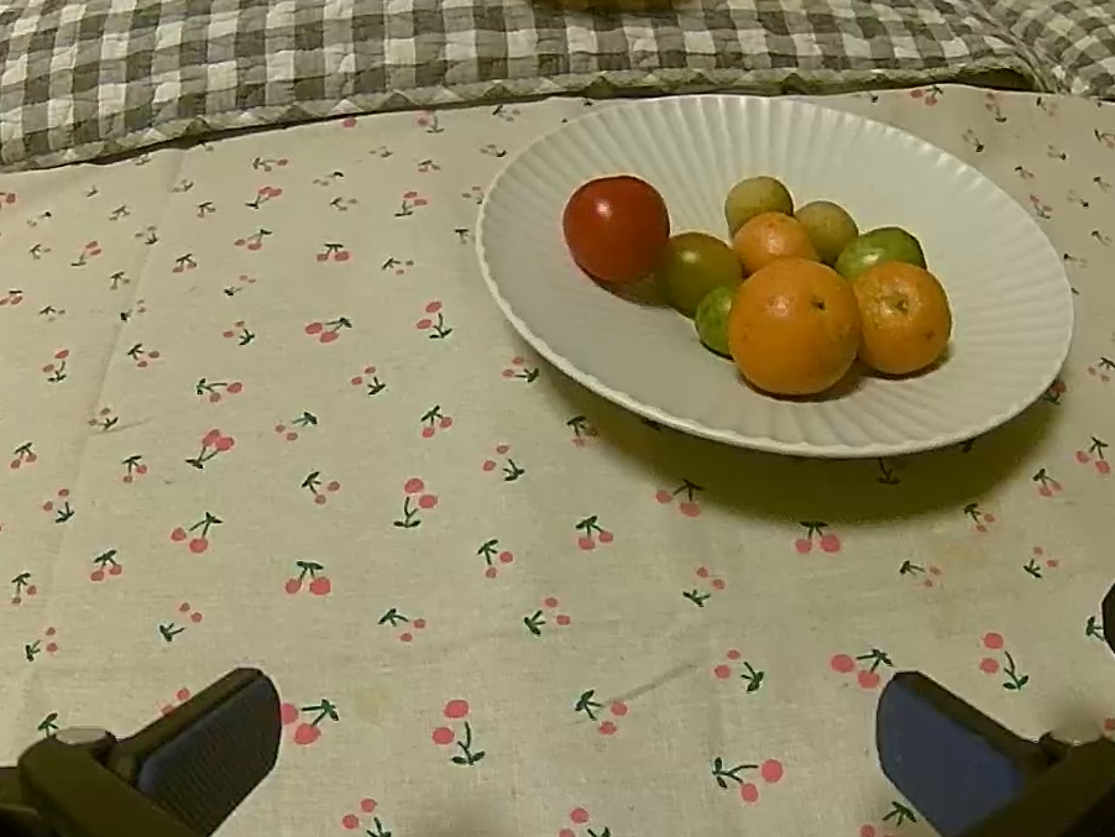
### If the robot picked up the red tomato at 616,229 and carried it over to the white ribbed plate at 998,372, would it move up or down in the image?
down

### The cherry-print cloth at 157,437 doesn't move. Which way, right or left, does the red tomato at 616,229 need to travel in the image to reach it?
left

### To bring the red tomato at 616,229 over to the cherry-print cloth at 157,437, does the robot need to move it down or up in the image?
down

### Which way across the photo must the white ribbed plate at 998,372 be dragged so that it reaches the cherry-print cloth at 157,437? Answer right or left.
left

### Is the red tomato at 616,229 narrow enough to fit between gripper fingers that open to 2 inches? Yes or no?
yes

